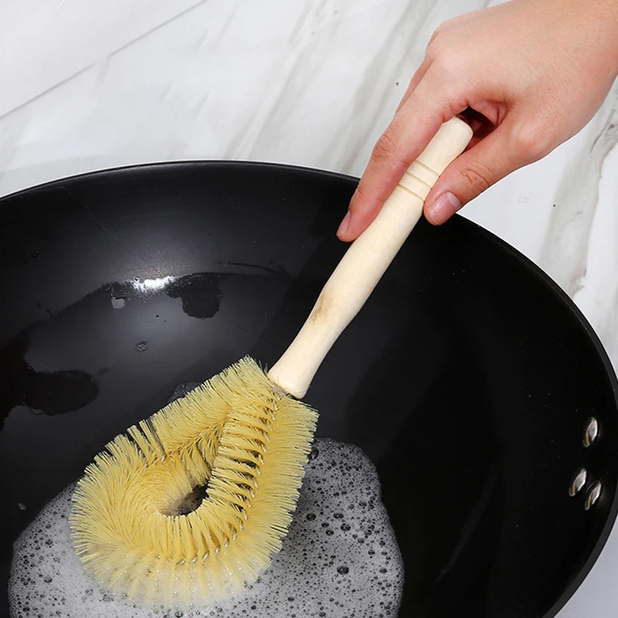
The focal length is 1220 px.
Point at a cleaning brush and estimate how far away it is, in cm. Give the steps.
Pixel: (232, 443)
Opposite edges: (120, 589), (467, 126)
Apparent size = √((467 − 120)² + (589 − 126)²) = 579 px
True size ≈ 25.6 cm
Distance = focal length × true size / apparent size = 1220 × 25.6 / 579 = 53.9 cm
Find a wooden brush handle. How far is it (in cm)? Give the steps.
Pixel: (368, 262)
Opposite edges: (282, 387), (460, 120)
Apparent size = √((460 − 282)² + (387 − 120)²) = 321 px
True size ≈ 13.9 cm
Distance = focal length × true size / apparent size = 1220 × 13.9 / 321 = 52.8 cm
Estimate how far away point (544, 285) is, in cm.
55.2
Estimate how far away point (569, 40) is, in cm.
53.2
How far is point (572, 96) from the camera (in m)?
0.53
